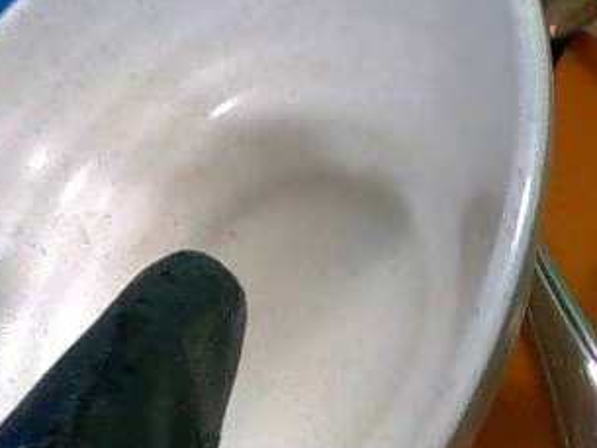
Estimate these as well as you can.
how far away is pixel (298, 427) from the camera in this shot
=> Looks like 15.9 centimetres.
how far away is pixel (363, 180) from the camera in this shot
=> Looks like 17.2 centimetres.
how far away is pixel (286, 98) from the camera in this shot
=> Looks like 18.4 centimetres.
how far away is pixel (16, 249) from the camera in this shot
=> Looks like 20.4 centimetres.
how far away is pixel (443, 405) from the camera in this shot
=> Looks like 8.5 centimetres.
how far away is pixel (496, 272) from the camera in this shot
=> Looks like 8.9 centimetres.
